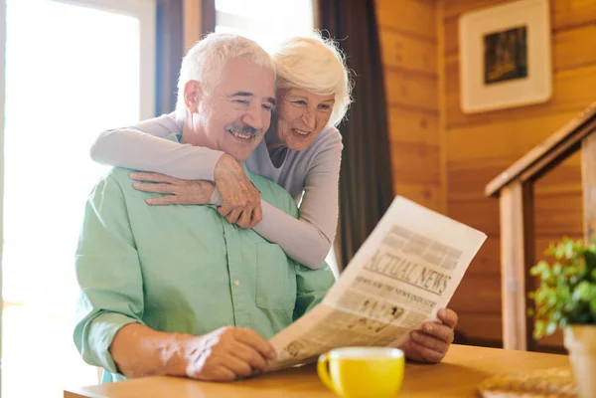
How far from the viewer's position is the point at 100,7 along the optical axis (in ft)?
9.63

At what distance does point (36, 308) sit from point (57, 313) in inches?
3.5

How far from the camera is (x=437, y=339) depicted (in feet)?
3.98

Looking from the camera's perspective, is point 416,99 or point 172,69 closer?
point 172,69

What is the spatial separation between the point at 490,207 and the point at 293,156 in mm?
2682

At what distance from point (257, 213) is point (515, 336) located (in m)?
1.49

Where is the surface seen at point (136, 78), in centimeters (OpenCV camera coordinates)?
(-71, -53, 307)

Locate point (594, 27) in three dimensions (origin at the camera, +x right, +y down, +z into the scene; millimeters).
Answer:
(1581, -913, 3736)

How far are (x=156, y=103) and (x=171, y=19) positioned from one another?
14.8 inches

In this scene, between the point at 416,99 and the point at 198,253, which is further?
the point at 416,99

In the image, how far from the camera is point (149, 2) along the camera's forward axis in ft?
10.1

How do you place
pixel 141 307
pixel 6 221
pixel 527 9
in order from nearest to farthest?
pixel 141 307
pixel 6 221
pixel 527 9

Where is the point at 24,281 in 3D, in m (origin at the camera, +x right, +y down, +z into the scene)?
(-1.07, 0.32, 2.75)

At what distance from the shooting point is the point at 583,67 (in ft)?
12.4

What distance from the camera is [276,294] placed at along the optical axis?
1.42 metres

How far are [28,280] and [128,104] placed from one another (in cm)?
86

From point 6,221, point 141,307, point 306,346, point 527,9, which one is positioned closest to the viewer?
point 306,346

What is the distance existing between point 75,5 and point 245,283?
6.41 feet

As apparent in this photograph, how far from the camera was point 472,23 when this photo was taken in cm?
421

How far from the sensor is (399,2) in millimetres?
4246

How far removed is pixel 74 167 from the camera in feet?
9.45

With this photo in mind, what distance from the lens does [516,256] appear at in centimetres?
254

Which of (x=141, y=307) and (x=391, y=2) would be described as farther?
(x=391, y=2)
